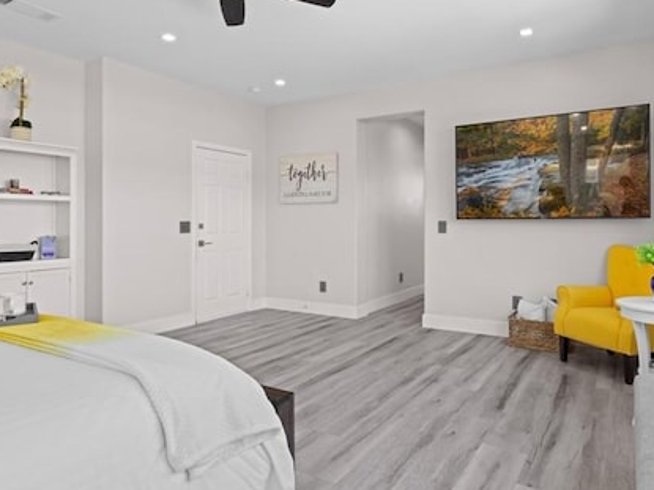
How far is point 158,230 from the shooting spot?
16.2 feet

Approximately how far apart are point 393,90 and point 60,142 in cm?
328

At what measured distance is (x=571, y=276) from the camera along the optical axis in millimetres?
4114

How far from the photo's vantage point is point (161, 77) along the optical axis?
4830 millimetres

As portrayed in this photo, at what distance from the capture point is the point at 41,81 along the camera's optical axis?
418 centimetres

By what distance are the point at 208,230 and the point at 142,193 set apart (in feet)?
3.06

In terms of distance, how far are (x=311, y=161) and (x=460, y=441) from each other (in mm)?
3941

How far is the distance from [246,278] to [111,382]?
457cm

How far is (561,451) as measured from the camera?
2.29 m

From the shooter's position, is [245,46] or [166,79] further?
[166,79]

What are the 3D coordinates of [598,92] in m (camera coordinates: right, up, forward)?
(2.36, 1.33, 3.91)

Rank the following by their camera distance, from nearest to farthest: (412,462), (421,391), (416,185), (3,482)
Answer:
(3,482) → (412,462) → (421,391) → (416,185)

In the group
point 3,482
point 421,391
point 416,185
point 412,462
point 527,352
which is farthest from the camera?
point 416,185

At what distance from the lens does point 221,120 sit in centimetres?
551

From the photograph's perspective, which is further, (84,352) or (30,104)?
(30,104)

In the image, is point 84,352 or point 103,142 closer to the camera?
point 84,352

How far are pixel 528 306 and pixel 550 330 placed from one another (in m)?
0.32

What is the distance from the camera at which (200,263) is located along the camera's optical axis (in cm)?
537

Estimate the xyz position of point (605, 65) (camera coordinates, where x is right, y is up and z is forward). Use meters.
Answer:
(2.41, 1.56, 3.86)

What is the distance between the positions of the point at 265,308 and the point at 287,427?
4.30m

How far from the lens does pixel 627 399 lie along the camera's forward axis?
2885mm

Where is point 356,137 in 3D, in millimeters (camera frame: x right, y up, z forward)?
(354, 1241, 5366)

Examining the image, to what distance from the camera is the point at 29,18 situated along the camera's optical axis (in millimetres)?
3483
